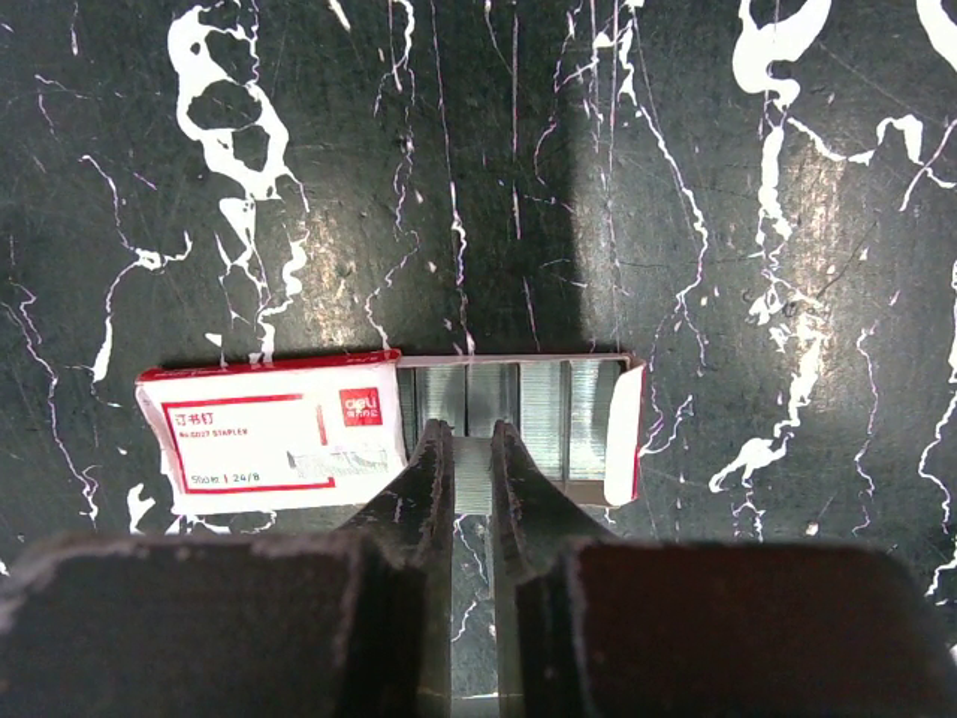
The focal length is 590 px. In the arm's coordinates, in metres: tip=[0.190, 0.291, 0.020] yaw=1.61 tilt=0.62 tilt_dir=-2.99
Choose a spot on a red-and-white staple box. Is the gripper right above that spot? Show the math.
Red-and-white staple box: at (269, 434)
Going straight down, the gripper lands at: (478, 436)
Offset right in the picture ≈ -0.053 m
Offset up in the picture ≈ 0.001 m
Picture right, in the arm's axes = (cos(yaw), sin(yaw)) = (cos(1.61), sin(1.61)) = (-0.039, 0.999)
Picture up, in the arm's axes = (-sin(yaw), cos(yaw)) = (-0.999, -0.039)
Move = offset right * picture right + offset up * picture up = -0.053 * (-0.039, 0.999) + 0.001 * (-0.999, -0.039) = (0.001, -0.053) m
Target = tip + move = (0.190, 0.291) + (0.001, -0.053) = (0.191, 0.238) m
Length of the move = sqrt(0.001^2 + (-0.053)^2) = 0.053 m
Lined up (within 0.02 m)? 0.053 >= 0.02, so no
